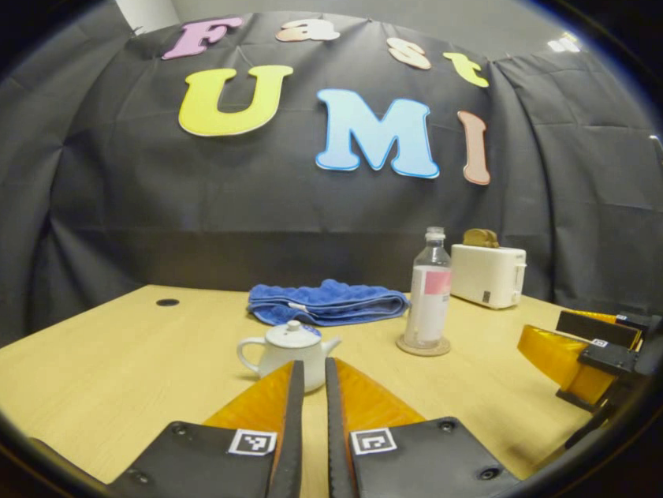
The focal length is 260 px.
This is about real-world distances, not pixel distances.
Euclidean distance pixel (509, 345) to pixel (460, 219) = 0.506 m
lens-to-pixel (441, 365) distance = 0.302 m
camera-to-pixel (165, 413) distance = 0.157 m
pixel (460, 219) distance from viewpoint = 0.729 m
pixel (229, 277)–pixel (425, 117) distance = 0.842 m
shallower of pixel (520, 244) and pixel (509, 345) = Pixel (509, 345)
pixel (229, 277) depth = 0.662 m
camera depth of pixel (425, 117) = 0.696 m
